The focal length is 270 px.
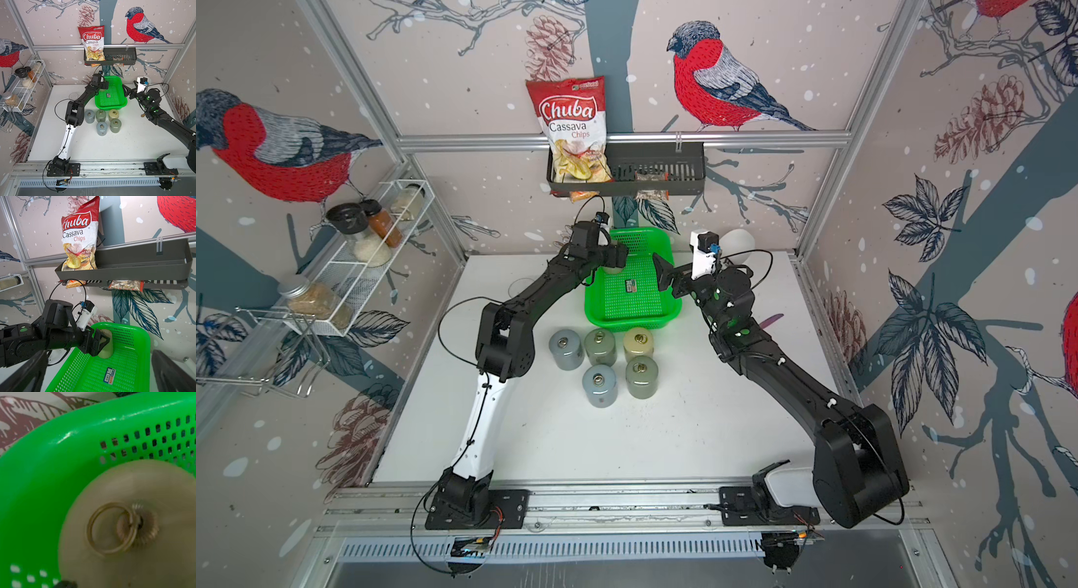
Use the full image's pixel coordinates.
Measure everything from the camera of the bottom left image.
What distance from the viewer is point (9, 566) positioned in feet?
0.523

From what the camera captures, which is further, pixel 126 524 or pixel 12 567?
pixel 12 567

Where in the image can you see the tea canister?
(138, 544)

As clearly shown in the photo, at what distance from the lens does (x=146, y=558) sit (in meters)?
0.132

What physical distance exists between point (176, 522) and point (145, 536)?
0.016 m

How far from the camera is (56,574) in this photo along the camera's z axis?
19.1 centimetres

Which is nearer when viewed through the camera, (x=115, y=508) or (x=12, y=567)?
(x=115, y=508)

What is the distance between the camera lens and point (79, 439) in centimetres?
17.2

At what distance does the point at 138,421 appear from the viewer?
170mm

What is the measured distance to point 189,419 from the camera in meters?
0.175

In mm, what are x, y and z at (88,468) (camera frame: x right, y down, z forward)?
(-5, -14, 188)

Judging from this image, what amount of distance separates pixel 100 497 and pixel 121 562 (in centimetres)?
3.1

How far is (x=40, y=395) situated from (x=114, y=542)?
0.418 feet

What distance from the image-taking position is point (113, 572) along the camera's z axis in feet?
0.437

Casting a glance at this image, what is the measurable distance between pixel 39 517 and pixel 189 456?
10.7 cm

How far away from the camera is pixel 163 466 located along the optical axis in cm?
15.3

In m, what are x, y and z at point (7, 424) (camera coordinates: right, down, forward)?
(-0.063, -0.048, 0.234)
